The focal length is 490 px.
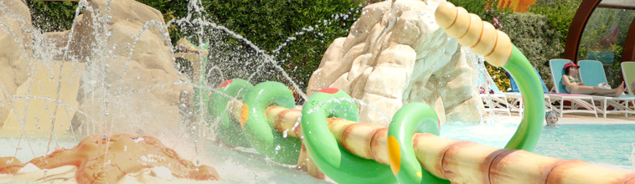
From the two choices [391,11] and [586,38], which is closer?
[391,11]

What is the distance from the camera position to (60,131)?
211 inches

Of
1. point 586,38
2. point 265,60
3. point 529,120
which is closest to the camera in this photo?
point 529,120

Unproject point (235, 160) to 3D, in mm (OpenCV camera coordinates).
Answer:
(-678, 567, 4070)

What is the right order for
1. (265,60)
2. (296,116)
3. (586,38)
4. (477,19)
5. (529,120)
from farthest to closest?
(586,38) > (265,60) > (296,116) > (529,120) > (477,19)

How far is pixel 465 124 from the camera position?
7.54 metres

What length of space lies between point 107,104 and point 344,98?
10.2 feet

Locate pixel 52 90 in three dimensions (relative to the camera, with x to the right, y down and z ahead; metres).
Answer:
(-3.05, -0.01, 5.64)

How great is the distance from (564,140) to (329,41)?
4831 millimetres

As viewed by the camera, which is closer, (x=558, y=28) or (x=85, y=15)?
(x=85, y=15)

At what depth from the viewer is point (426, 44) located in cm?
603

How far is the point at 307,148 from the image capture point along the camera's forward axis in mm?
2791

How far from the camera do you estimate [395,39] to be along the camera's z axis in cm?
585

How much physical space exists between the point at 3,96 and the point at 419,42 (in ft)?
15.7

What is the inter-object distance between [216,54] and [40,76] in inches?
143

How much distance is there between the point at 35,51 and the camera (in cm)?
610

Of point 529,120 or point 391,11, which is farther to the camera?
point 391,11

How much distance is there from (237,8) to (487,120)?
188 inches

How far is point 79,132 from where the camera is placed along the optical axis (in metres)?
5.36

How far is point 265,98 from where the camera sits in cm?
394

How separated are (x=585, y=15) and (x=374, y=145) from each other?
10546 mm

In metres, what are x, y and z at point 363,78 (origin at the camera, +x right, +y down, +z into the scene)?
(0.53, -0.16, 5.68)

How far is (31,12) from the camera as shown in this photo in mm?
7863
